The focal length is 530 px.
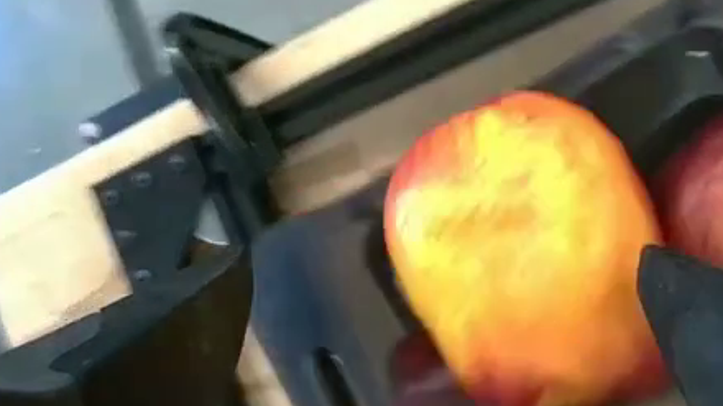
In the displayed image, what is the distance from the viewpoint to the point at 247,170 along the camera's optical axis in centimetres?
22.7

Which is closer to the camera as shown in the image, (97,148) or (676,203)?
(676,203)

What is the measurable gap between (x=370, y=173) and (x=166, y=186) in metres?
0.092

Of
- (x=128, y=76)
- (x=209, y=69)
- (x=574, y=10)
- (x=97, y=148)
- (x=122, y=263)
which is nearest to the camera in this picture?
(x=574, y=10)

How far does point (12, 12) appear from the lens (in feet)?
4.391

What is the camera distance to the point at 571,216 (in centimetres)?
13.7

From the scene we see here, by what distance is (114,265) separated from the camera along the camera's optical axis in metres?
0.287

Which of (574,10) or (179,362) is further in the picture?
(574,10)

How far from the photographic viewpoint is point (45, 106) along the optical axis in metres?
1.334

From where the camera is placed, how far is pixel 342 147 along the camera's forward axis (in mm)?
238

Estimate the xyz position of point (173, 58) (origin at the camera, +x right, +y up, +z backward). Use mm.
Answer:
(-75, 58, -217)

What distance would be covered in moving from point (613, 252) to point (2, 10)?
161.8 cm

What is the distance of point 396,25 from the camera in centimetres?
21.8

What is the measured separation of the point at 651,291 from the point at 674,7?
14.8 centimetres

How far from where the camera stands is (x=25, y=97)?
135.4 centimetres

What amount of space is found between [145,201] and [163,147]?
30mm

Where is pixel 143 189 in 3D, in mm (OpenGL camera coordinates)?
(-98, 6, -249)

